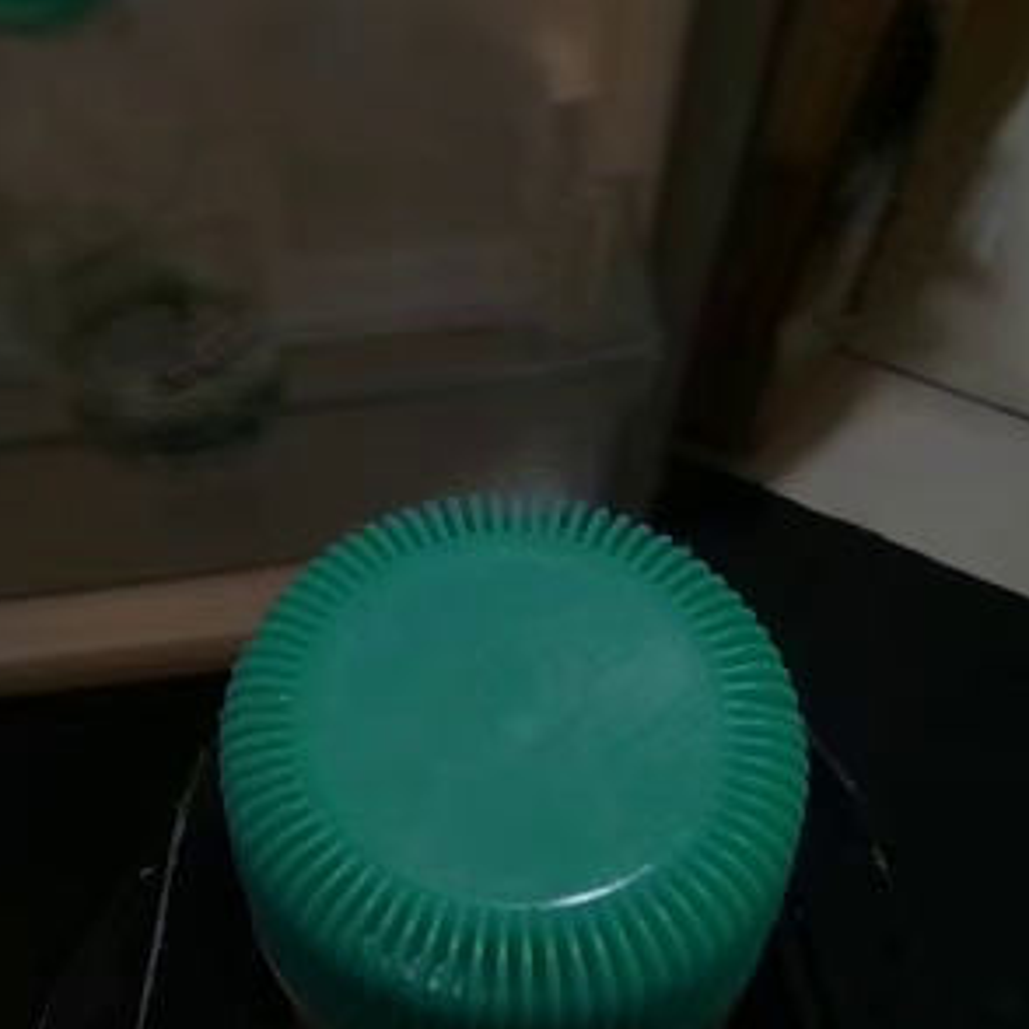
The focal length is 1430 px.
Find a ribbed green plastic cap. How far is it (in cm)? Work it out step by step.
Location: (516, 743)
Opposite edges: (225, 798), (803, 798)
Apparent span = 803 - 225 = 578 px
Real span ~ 2.9 cm
Distance = focal length * real span / apparent span = 1430 * 2.9 / 578 = 7.2 cm
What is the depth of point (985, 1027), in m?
0.067
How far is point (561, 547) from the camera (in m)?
0.081
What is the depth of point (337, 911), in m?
0.068
